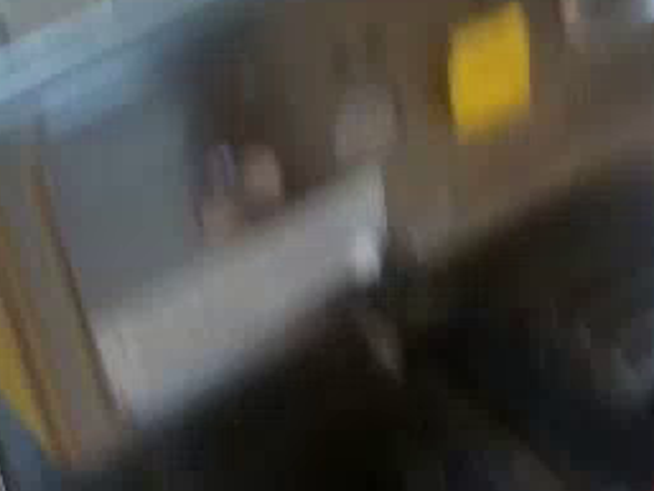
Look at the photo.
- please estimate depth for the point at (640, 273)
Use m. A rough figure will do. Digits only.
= 0.57
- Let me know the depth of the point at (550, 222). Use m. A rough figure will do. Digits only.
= 0.59
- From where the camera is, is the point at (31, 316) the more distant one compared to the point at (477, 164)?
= no
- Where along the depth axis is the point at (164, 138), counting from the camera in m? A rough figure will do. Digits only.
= 0.29
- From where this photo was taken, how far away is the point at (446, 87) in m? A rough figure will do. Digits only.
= 0.32
